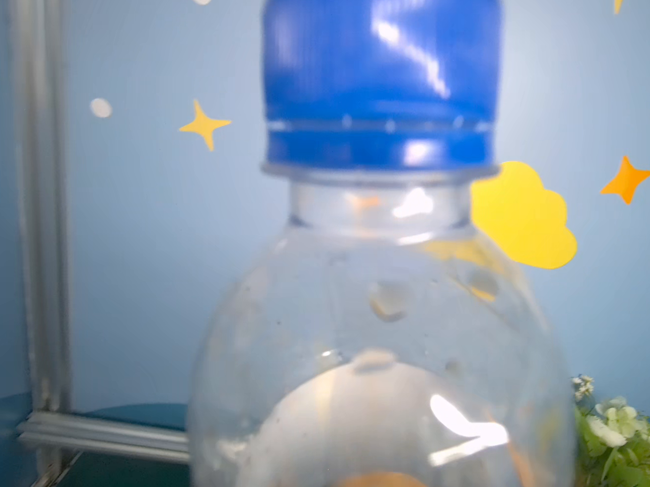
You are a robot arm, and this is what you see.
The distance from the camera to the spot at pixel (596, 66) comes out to 37.7 centimeters.
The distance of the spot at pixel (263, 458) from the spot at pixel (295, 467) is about 3.9 centimeters.
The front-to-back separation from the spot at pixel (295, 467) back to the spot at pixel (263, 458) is 3.0 centimeters.
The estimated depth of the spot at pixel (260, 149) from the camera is 42.2 centimeters.
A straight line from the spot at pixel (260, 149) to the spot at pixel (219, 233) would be 11.6 centimeters long.
